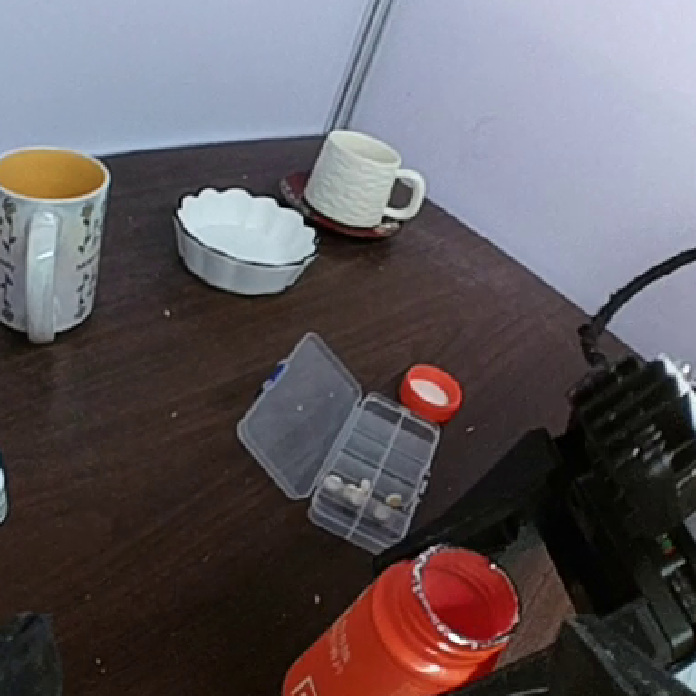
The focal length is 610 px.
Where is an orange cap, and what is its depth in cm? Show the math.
Position in the image: (432, 392)
Endpoints: (405, 376), (456, 410)
Apparent size = √((456 - 405)² + (410 - 376)²) = 61 px
Real size ≈ 5.1 cm
Depth = focal length × real size / apparent size = 610 × 5.1 / 61 = 51.0 cm
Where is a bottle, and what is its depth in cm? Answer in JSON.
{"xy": [432, 624], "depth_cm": 16.8}
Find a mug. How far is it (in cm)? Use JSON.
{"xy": [28, 229], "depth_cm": 35.9}
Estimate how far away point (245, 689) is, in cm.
28.6
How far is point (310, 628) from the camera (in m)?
0.326
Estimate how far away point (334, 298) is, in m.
0.594
